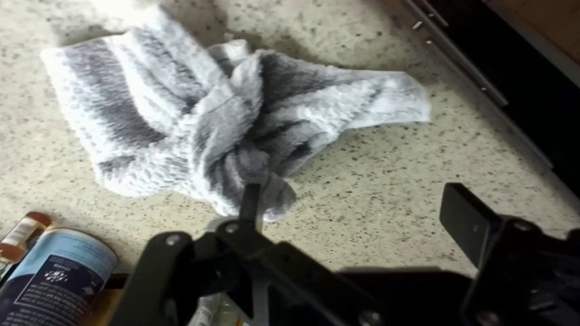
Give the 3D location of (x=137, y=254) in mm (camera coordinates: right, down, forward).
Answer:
(-178, 105, 385)

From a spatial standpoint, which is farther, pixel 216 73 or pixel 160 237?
pixel 216 73

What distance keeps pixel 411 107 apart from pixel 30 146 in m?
0.309

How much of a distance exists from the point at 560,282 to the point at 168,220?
0.310 metres

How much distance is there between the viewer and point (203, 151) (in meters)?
0.180

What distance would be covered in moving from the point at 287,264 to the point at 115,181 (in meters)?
0.190

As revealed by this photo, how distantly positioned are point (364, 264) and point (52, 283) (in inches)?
12.29

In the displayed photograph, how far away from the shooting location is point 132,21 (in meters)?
0.207

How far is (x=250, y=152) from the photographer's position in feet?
0.651

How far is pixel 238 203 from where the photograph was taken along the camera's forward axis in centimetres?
18.3

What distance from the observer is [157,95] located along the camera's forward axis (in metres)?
0.202

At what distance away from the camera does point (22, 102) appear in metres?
0.256

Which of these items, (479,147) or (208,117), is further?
(479,147)

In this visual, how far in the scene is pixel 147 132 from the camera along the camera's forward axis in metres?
0.245

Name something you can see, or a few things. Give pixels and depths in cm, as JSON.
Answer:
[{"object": "towel", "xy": [217, 122], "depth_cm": 18.6}]

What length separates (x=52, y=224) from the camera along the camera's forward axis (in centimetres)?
36.1

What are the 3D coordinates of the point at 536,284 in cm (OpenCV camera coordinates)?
(6.2, 3.1, 8.4)

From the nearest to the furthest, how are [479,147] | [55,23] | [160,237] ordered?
1. [160,237]
2. [55,23]
3. [479,147]
